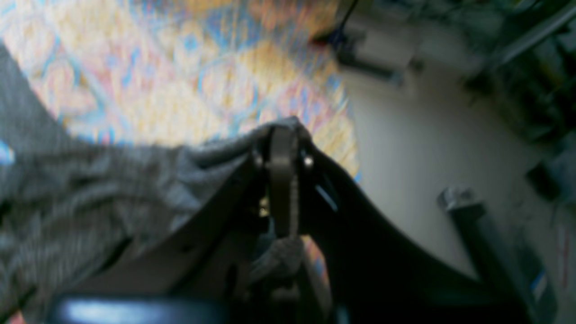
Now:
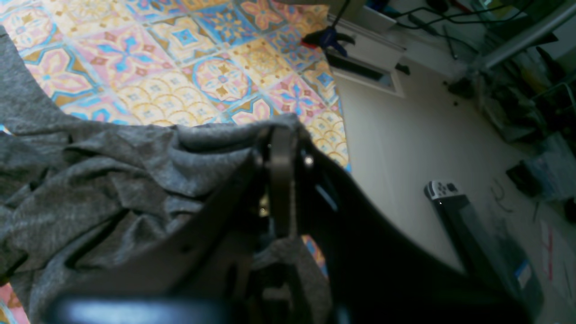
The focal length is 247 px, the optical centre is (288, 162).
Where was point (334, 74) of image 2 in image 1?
[344, 74]
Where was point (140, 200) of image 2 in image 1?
[146, 225]
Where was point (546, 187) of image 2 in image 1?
[564, 189]
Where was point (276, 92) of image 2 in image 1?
[284, 97]
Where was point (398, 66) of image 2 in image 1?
[411, 63]
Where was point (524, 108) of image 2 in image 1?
[543, 104]
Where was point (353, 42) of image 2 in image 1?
[364, 38]
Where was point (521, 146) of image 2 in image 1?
[541, 146]
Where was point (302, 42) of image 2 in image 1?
[311, 40]
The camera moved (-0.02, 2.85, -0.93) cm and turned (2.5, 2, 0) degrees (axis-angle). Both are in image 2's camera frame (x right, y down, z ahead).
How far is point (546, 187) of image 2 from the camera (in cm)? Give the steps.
In image 1: (564, 189)
Lens distortion: too large to triangulate
Estimated depth ≈ 59.9 cm
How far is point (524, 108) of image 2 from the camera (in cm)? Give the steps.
In image 1: (543, 104)
Lens distortion: small
With the camera's turn undone = (543, 104) rotated by (-2.5, -2, 0) degrees = (524, 117)
Shift in y = 117 − 108 = 9 px, too small to triangulate
Estimated depth ≈ 72.4 cm
